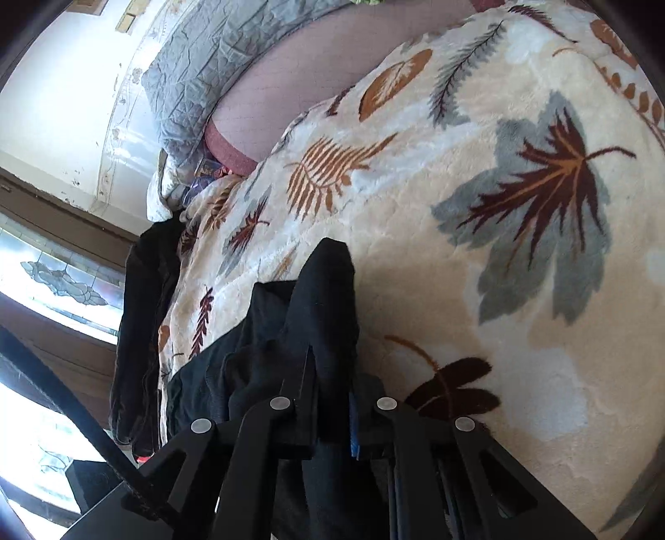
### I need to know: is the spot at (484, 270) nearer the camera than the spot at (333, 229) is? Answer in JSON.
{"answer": true}

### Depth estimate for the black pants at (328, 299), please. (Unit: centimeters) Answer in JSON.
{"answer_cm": 12.5}

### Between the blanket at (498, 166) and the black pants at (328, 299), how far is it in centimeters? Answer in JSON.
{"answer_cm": 14.0}

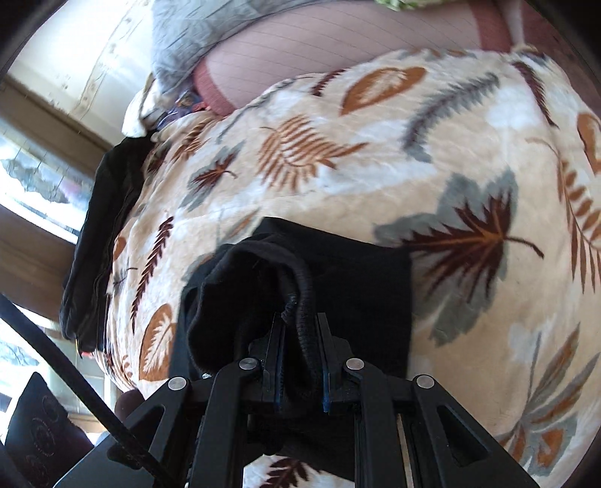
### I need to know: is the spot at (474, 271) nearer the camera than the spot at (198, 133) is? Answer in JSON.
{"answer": true}

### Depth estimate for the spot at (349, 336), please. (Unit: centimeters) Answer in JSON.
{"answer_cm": 13.4}

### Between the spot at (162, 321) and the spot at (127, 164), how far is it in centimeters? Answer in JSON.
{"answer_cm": 61.8}

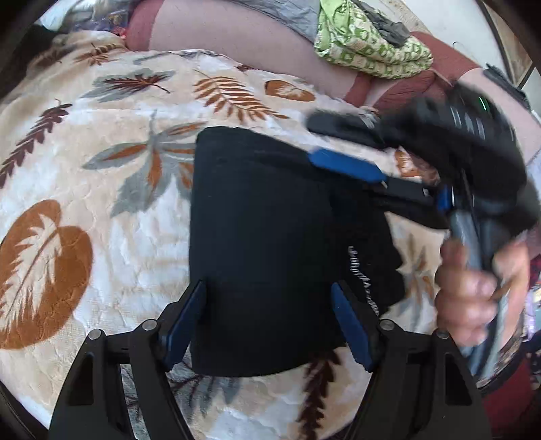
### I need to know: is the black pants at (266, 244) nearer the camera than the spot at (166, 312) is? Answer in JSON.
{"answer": false}

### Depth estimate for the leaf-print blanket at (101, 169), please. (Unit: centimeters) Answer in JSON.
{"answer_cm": 14.2}

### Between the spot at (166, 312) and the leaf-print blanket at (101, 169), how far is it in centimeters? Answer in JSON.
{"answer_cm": 15.7}

